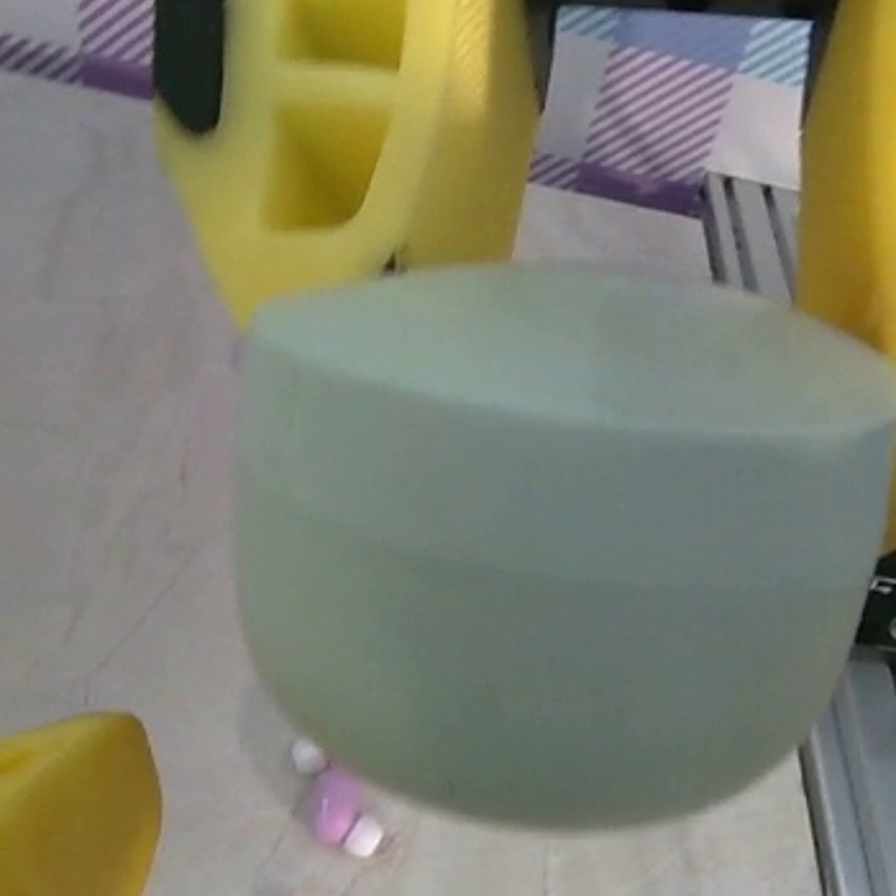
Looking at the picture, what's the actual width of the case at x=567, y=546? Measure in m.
My estimate is 0.033 meters.
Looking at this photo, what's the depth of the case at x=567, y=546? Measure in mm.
Its depth is about 44 millimeters.
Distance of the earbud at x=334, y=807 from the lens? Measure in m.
I'd say 0.302 meters.
